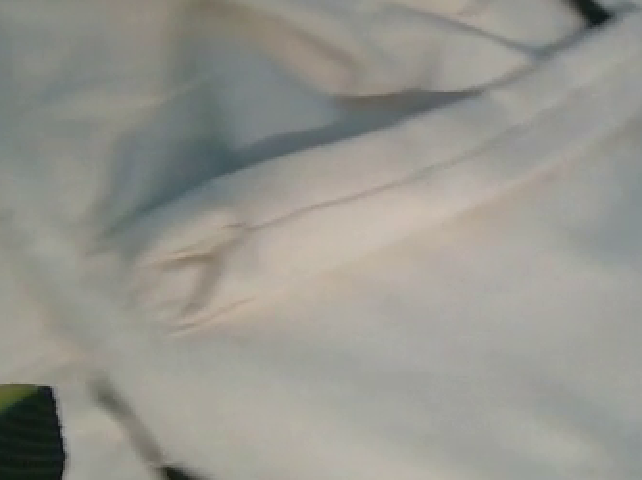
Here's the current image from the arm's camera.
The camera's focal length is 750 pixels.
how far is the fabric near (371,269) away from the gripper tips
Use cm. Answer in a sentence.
I estimate 17.3 cm.
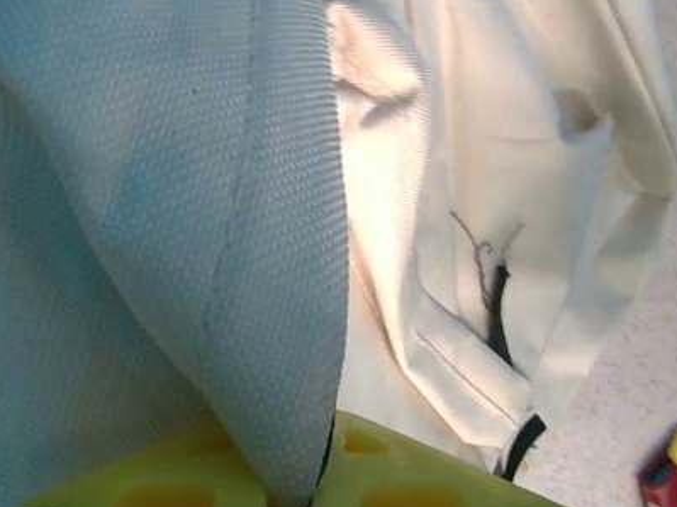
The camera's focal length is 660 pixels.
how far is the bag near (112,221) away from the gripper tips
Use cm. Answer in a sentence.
I estimate 4.2 cm.
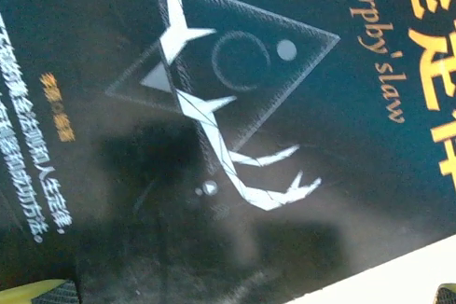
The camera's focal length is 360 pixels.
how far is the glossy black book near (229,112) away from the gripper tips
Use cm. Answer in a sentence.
I estimate 5.2 cm.
